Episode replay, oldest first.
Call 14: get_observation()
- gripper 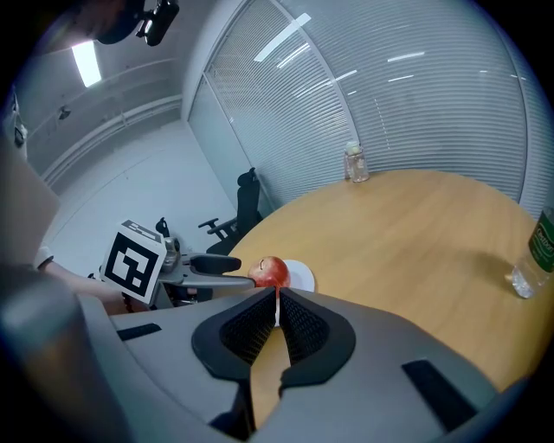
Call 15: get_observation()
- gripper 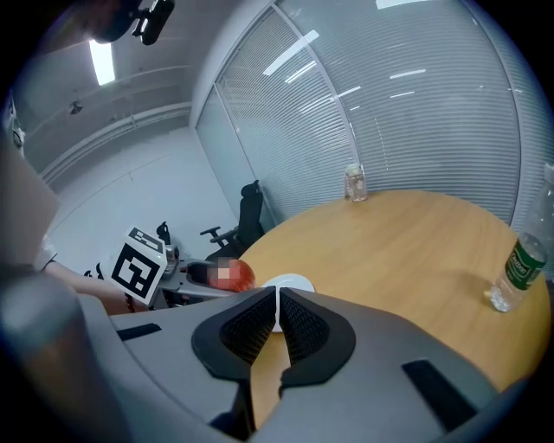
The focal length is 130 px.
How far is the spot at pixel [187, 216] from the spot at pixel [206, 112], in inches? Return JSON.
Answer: {"result_in": 66.3}
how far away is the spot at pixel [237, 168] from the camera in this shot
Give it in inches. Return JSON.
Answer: {"result_in": 62.6}
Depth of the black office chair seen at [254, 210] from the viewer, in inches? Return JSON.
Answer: {"result_in": 52.1}
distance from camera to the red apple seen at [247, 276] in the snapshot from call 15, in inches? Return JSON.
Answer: {"result_in": 8.0}
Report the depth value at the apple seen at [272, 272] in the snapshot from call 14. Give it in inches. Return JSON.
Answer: {"result_in": 8.1}
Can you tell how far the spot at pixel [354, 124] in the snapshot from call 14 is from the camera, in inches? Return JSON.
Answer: {"result_in": 22.9}
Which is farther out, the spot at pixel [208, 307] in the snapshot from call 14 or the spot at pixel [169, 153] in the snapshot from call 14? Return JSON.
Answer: {"result": "spot at pixel [169, 153] in the snapshot from call 14"}
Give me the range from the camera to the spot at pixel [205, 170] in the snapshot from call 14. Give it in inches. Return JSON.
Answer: {"result_in": 79.7}
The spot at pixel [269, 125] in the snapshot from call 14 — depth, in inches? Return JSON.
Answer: {"result_in": 36.9}
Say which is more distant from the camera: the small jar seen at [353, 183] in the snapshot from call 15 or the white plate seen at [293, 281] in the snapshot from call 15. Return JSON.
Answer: {"result": "small jar"}
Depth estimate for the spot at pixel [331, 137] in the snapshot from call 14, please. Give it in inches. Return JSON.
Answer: {"result_in": 28.5}
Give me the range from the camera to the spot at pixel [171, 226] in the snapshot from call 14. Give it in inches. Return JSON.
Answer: {"result_in": 72.9}
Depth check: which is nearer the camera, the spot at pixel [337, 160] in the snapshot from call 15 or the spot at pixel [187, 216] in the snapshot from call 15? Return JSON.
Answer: {"result": "spot at pixel [337, 160] in the snapshot from call 15"}
